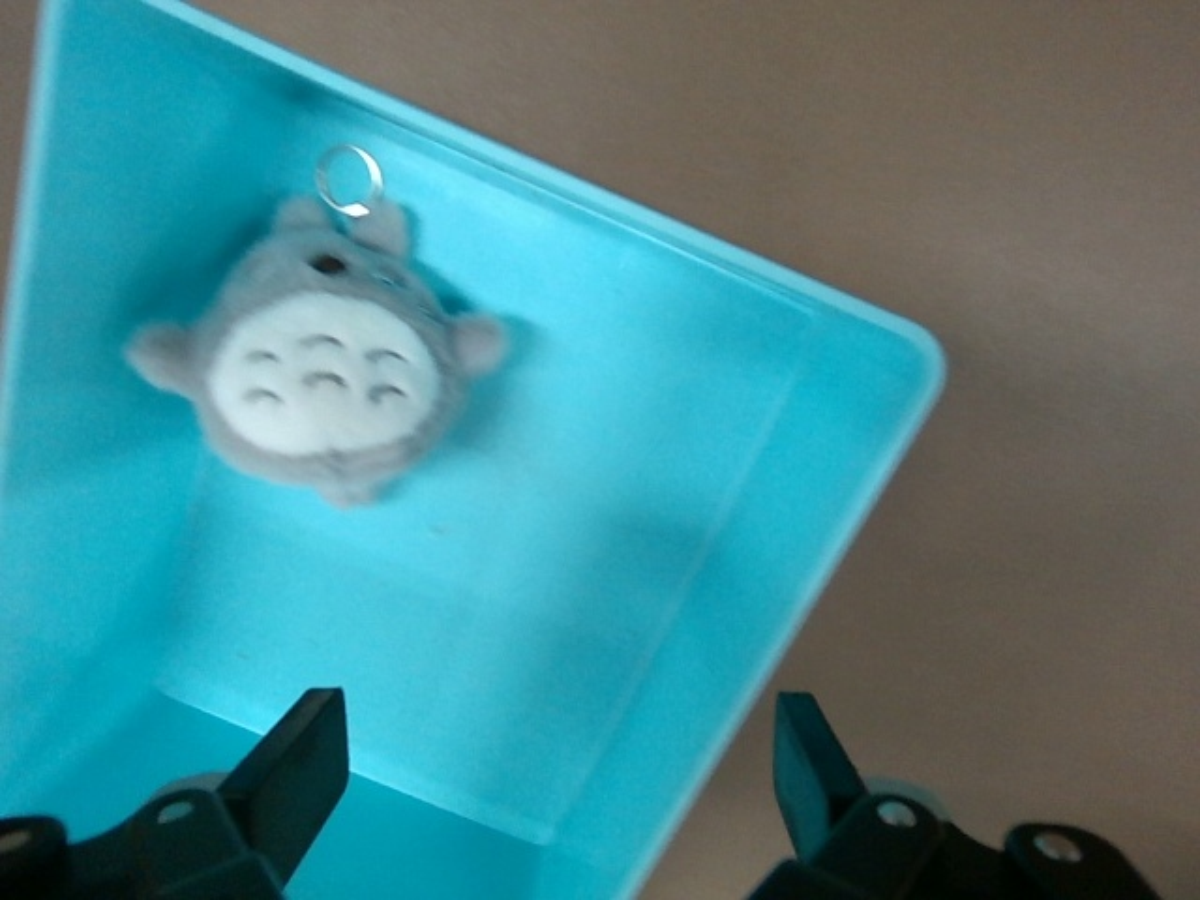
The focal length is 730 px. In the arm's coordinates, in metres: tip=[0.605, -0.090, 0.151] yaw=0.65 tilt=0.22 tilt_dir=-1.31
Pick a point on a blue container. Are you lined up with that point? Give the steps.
Blue container: at (619, 563)
Where the gripper would land: (611, 498)
Gap right in the picture: about 0.003 m
Gap up in the picture: about -0.031 m
Picture right, in the arm's axes = (cos(yaw), sin(yaw)) = (cos(0.65), sin(0.65)) = (0.796, 0.605)
Picture up, in the arm's axes = (-sin(yaw), cos(yaw)) = (-0.605, 0.796)
Move = gap right * picture right + gap up * picture up = 0.003 * (0.796, 0.605) + (-0.031) * (-0.605, 0.796) = (0.021, -0.023) m
Target = tip + move = (0.605, -0.090) + (0.021, -0.023) = (0.626, -0.113) m
Length of the move = sqrt(0.021^2 + (-0.023)^2) = 0.031 m
Lined up (within 0.02 m)? 0.031 >= 0.02, so no
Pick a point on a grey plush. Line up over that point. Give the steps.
Grey plush: at (321, 379)
Where the gripper would land: (611, 498)
Gap right in the picture: about -0.089 m
Gap up in the picture: about 0.065 m
Picture right, in the arm's axes = (cos(yaw), sin(yaw)) = (cos(0.65), sin(0.65)) = (0.796, 0.605)
Picture up, in the arm's axes = (-sin(yaw), cos(yaw)) = (-0.605, 0.796)
Move = gap right * picture right + gap up * picture up = -0.089 * (0.796, 0.605) + 0.065 * (-0.605, 0.796) = (-0.110, -0.002) m
Target = tip + move = (0.605, -0.090) + (-0.110, -0.002) = (0.495, -0.092) m
Length of the move = sqrt((-0.110)^2 + (-0.002)^2) = 0.110 m
Lined up to begin with (within 0.02 m)? 0.110 >= 0.02, so no
